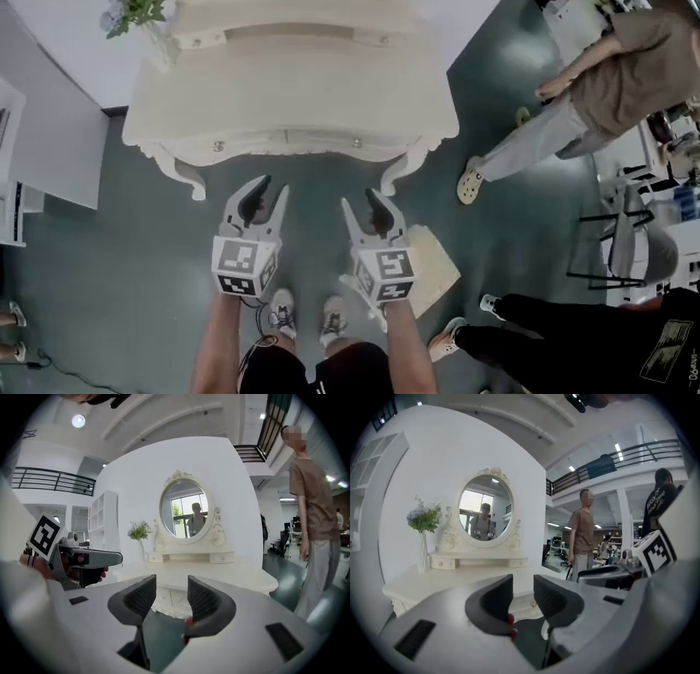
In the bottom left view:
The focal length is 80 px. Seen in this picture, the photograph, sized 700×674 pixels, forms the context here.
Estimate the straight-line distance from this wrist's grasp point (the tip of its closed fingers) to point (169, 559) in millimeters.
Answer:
667

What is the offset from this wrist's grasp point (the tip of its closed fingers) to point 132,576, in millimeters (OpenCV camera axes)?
(-239, 198, 336)

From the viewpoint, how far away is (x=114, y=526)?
1.221 metres

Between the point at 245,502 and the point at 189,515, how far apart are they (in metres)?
0.489

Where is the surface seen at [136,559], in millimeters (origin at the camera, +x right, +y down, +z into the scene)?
(-525, 343, 1081)

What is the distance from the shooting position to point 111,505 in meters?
1.178

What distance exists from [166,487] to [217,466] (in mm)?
522

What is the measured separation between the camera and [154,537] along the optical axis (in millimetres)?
822

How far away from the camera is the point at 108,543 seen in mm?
1105

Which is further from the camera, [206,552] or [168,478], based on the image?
[168,478]

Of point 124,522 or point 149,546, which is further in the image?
point 124,522

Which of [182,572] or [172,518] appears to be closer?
[182,572]

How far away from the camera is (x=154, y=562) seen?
0.698 meters

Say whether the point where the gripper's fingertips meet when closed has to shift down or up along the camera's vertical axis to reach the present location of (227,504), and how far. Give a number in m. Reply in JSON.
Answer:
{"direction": "up", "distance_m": 0.293}

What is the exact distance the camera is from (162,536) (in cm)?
79.4

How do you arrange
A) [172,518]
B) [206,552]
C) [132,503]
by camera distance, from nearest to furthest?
1. [206,552]
2. [172,518]
3. [132,503]

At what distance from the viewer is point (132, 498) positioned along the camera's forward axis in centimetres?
102.1

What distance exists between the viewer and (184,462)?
0.673 meters

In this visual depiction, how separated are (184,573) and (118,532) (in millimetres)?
1341

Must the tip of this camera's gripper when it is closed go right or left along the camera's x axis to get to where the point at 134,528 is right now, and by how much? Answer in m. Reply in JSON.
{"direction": "left", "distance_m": 0.320}

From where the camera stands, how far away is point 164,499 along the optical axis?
0.789 meters

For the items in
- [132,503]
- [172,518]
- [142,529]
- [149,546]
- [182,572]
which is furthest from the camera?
[132,503]

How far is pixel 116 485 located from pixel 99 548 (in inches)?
57.61

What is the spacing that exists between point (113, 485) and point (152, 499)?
1317mm

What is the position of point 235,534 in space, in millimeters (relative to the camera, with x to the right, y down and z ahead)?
(478, -10, 554)

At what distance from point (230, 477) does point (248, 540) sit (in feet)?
1.784

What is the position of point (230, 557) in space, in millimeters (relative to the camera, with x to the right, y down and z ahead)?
(373, 146, 472)
